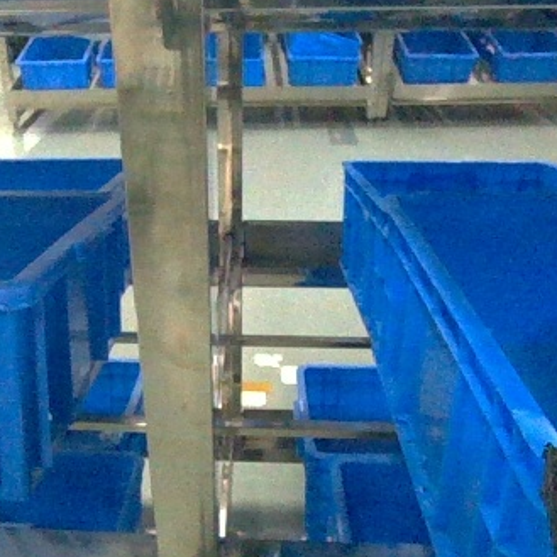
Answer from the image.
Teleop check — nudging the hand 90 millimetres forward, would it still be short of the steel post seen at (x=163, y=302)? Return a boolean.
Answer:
True
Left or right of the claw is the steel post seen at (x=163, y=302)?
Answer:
With the gripper as reference, the steel post seen at (x=163, y=302) sits to the left.
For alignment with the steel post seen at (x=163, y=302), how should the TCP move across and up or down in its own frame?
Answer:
Aligning the claw with the steel post seen at (x=163, y=302) in gripper coordinates takes 31 millimetres left and 100 millimetres down.
